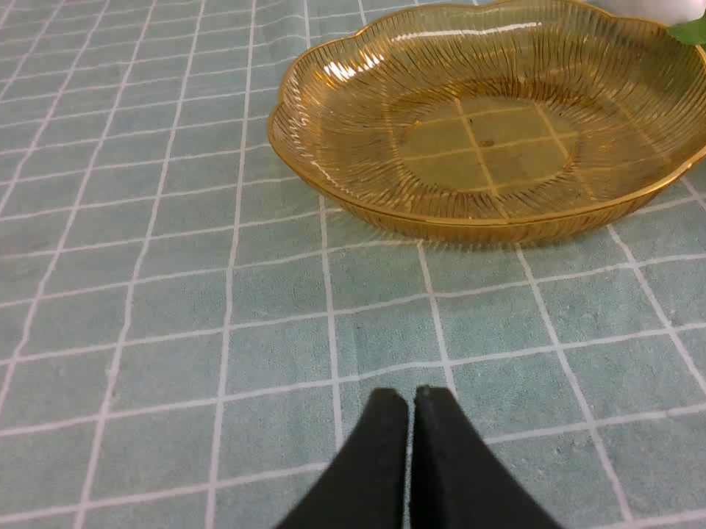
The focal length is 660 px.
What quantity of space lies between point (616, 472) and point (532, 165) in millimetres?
192

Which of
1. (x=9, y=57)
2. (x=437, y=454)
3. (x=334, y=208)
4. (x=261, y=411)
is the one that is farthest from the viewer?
(x=9, y=57)

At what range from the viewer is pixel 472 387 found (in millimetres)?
263

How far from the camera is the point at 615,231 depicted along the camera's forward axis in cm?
31.9

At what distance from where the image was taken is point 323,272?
0.326m

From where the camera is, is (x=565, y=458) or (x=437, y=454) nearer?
(x=437, y=454)

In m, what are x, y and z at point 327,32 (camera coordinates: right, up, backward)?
(-0.020, 0.189, -0.546)

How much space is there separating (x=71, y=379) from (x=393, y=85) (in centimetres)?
26.1

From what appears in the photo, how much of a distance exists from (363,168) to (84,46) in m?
0.328

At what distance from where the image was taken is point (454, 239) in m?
0.311

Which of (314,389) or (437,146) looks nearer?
(314,389)

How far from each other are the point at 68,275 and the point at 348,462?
29.9 cm

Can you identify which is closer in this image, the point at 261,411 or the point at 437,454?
the point at 437,454

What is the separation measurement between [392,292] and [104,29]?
43.9 centimetres

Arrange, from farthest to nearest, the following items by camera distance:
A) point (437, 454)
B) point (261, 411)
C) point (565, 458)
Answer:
1. point (261, 411)
2. point (565, 458)
3. point (437, 454)

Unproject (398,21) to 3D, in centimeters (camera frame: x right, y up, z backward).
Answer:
(3.0, 16.1, -44.1)

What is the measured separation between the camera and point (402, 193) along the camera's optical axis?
36.3 cm

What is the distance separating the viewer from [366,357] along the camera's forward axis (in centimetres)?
28.2

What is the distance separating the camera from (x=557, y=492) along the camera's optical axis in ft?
0.742

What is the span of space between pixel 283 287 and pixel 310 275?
14 millimetres

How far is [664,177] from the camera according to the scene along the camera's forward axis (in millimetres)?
297

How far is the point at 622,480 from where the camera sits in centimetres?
22.6

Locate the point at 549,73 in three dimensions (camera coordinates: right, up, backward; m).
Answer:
(0.128, 0.125, -0.428)
